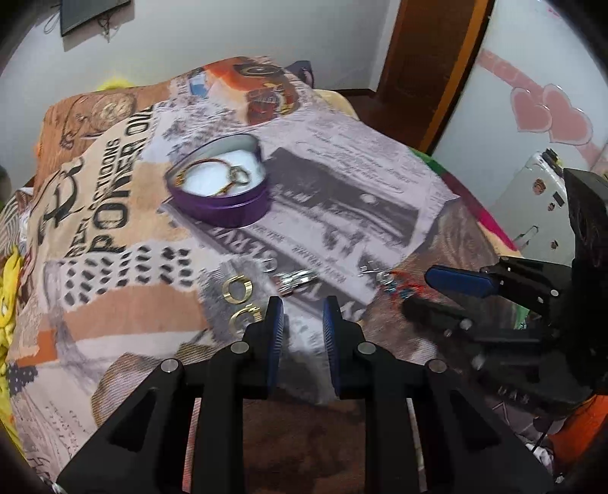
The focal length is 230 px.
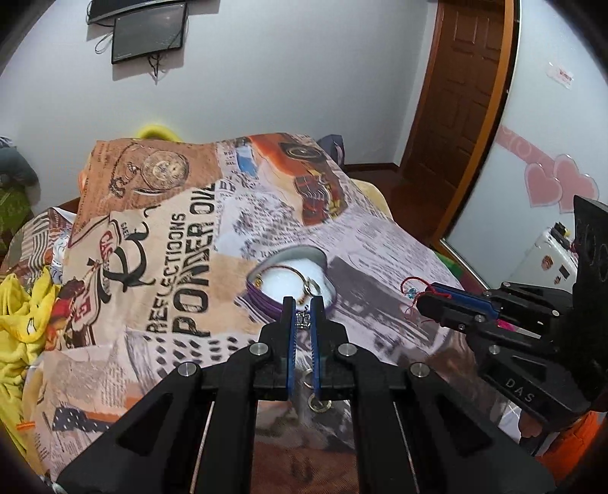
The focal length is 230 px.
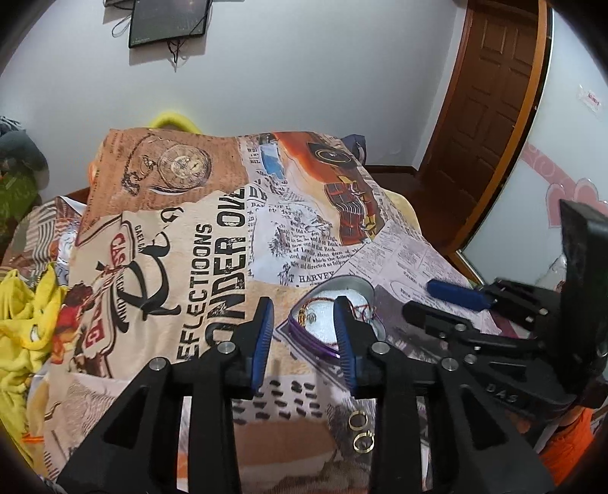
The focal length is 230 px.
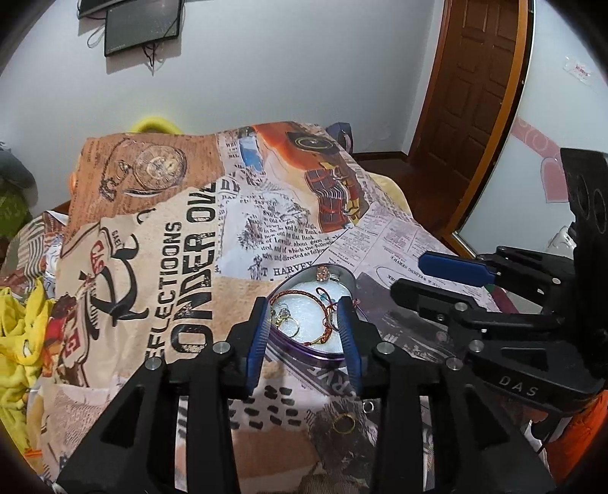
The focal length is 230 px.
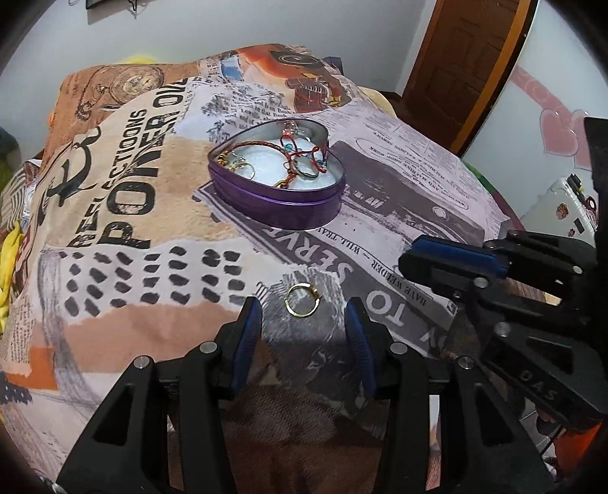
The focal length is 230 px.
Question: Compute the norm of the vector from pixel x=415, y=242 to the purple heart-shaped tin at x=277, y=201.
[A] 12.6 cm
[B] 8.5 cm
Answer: [B]

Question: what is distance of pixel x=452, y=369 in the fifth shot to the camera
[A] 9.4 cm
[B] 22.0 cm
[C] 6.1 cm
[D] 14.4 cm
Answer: [C]

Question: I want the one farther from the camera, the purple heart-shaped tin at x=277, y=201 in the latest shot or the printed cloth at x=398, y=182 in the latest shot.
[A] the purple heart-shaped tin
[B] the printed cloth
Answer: [B]

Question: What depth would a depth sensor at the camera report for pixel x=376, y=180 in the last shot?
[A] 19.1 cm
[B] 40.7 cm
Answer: [A]

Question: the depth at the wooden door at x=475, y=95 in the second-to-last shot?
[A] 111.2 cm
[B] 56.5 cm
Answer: [A]

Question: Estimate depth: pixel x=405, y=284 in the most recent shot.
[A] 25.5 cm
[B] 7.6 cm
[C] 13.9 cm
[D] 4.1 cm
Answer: [C]

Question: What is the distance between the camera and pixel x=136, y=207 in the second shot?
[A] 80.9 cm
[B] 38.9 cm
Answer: [B]

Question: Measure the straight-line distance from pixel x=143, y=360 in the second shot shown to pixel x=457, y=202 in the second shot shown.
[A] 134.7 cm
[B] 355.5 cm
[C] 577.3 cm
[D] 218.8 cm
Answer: [A]

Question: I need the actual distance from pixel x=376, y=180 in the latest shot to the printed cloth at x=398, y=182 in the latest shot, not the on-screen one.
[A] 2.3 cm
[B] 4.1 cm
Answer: [A]

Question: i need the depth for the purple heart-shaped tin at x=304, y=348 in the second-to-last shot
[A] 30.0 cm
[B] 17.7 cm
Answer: [B]

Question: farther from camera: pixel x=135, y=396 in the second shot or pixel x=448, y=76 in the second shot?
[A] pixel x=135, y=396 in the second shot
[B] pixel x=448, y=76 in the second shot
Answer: [B]

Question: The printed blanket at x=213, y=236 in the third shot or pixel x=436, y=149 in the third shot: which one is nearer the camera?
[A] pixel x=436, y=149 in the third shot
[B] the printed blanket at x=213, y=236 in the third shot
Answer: [B]

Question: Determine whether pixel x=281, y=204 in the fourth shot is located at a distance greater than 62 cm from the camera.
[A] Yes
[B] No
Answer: [B]

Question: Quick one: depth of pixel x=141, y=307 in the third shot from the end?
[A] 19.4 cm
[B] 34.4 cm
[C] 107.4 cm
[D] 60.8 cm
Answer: [A]

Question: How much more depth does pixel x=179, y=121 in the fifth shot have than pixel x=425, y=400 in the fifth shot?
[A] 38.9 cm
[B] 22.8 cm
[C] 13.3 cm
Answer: [C]

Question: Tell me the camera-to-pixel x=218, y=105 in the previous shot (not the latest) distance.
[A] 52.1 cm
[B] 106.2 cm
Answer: [B]

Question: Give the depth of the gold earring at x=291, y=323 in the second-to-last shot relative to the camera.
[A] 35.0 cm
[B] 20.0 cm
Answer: [B]

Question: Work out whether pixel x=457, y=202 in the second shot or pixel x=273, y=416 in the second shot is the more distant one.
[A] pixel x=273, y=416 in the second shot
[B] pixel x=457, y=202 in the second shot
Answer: [B]

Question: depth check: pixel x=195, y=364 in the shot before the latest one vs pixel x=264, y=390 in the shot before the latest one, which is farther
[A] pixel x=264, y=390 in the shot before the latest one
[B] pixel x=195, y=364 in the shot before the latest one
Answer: [A]

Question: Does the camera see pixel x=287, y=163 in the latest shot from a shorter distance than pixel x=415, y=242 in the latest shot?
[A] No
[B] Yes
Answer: [A]

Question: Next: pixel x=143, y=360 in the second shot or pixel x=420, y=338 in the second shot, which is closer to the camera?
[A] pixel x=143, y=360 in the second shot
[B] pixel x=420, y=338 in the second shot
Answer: [A]

